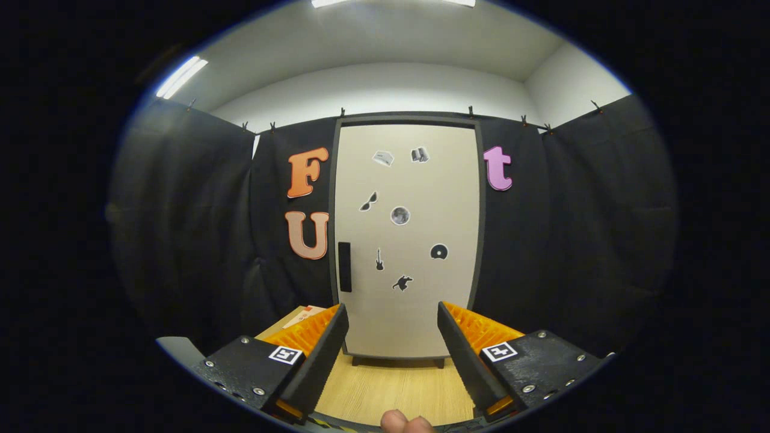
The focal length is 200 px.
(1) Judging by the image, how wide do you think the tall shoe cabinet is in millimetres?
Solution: 334 millimeters
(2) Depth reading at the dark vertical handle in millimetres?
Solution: 430 millimeters
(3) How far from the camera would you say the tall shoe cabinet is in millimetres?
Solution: 423 millimeters
